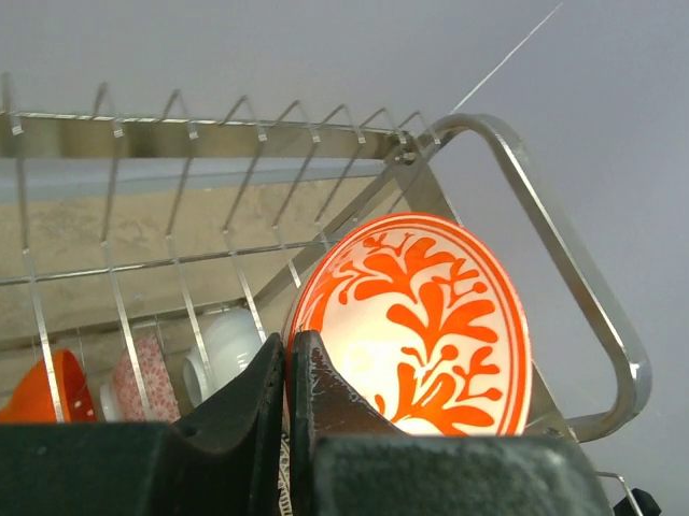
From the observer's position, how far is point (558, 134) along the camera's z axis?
0.72 m

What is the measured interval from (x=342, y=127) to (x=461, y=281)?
128 mm

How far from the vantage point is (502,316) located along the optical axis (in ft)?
0.60

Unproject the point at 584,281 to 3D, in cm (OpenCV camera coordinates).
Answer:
(11.8, 1.1, 23.4)

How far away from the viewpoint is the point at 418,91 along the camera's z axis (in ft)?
2.44

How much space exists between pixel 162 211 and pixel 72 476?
0.61 metres

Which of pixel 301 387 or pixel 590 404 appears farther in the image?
pixel 590 404

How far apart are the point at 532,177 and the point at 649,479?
672mm

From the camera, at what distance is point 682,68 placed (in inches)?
23.70

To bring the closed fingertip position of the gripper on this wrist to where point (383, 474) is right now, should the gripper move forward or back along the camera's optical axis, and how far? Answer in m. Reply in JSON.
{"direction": "back", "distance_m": 0.116}

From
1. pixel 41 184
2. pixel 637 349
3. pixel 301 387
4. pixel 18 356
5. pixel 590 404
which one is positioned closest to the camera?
pixel 301 387

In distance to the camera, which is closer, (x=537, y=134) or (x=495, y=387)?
(x=495, y=387)

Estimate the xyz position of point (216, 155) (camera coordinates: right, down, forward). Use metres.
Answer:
(-0.066, -0.053, 0.237)

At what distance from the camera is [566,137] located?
71.3 centimetres

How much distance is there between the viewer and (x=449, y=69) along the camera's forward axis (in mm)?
723

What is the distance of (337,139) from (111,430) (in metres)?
0.26

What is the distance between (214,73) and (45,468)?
55.1cm

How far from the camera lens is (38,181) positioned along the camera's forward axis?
0.52 m

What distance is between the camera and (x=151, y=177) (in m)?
0.61

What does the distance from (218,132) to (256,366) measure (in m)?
0.14

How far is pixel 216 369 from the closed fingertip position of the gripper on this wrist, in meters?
0.29

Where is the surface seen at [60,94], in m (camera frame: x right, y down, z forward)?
(-0.287, -0.166, 0.452)

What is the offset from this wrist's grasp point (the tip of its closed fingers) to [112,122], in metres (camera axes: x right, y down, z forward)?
(-0.082, -0.084, 0.042)

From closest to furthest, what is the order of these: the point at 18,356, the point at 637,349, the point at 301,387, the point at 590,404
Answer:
the point at 301,387, the point at 637,349, the point at 18,356, the point at 590,404

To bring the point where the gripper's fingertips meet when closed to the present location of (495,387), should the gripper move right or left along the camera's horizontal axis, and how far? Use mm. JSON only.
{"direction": "right", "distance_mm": 73}

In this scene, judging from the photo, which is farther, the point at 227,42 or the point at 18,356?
the point at 227,42

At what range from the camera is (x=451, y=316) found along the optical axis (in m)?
0.19
